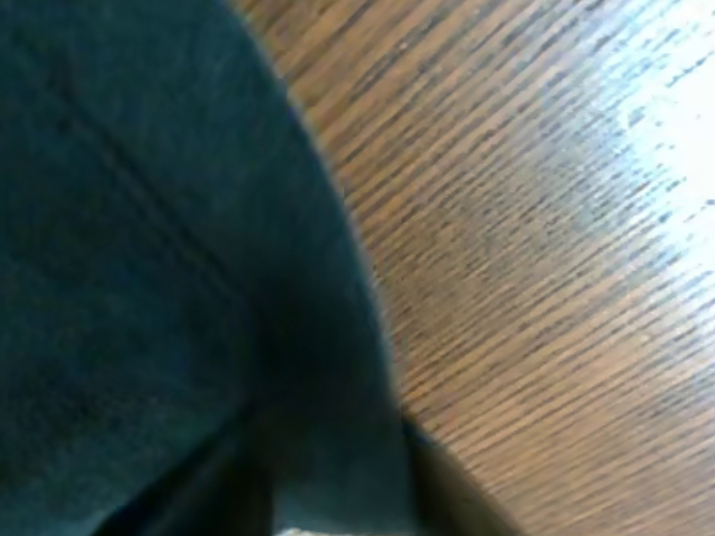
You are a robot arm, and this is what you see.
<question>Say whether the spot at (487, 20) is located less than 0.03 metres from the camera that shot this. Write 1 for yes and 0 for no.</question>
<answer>0</answer>
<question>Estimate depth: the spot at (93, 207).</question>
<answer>around 0.070 metres</answer>
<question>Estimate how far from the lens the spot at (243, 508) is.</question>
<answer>around 0.069 metres</answer>
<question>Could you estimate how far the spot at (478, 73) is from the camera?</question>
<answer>around 0.067 metres</answer>
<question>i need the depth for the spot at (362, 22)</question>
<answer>around 0.063 metres</answer>
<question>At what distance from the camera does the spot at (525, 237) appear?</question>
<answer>around 0.079 metres</answer>
